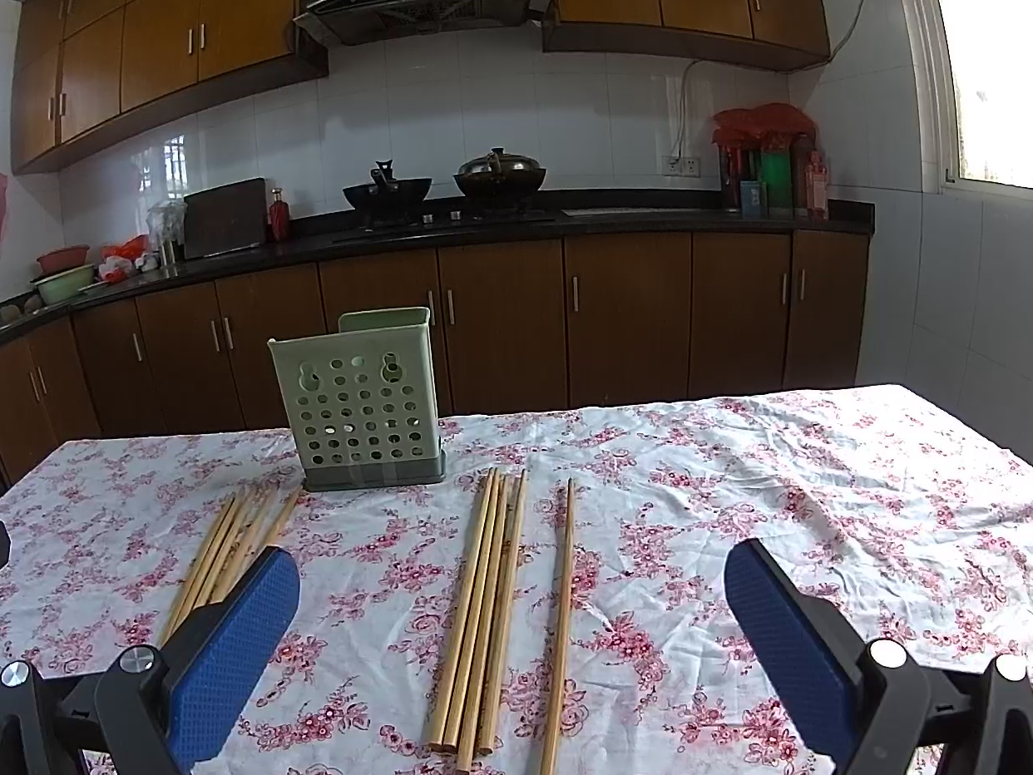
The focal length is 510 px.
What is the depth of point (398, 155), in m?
1.851
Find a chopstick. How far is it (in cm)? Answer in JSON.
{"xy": [516, 526], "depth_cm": 36.8}
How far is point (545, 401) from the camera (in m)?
1.671
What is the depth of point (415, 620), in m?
0.289
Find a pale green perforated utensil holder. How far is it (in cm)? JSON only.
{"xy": [358, 387], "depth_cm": 40.0}
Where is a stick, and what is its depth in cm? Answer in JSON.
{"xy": [566, 552], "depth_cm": 33.7}
